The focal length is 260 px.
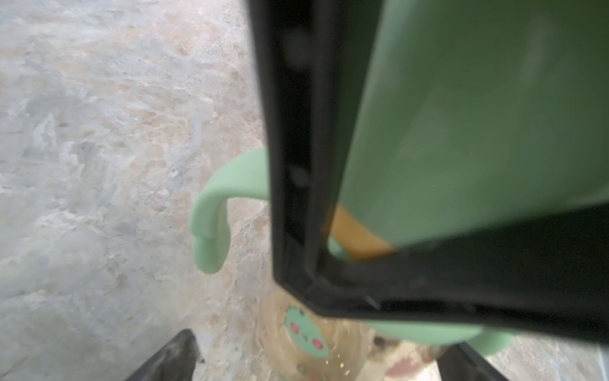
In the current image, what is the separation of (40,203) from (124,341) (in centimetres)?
9.3

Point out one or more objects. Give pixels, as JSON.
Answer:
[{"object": "jar", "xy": [321, 360]}]

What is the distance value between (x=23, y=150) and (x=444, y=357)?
250mm

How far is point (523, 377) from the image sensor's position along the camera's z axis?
0.464 feet

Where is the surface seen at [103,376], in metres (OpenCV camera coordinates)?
(-0.084, 0.073, 0.110)

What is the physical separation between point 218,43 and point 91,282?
262 mm

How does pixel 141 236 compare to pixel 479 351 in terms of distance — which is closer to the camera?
pixel 479 351

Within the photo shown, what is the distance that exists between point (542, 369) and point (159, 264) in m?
0.231

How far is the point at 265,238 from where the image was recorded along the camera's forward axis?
164mm

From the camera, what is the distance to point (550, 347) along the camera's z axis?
0.155 meters

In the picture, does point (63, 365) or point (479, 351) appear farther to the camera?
point (63, 365)

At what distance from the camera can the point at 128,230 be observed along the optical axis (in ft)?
0.492

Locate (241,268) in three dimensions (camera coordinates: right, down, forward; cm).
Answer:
(-3.6, 4.2, 14.9)

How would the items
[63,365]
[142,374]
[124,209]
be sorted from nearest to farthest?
[142,374] < [63,365] < [124,209]

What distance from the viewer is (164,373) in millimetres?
76

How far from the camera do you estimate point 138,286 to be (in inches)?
5.25

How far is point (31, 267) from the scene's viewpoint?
5.12 inches

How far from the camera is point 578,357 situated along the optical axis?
15.5cm
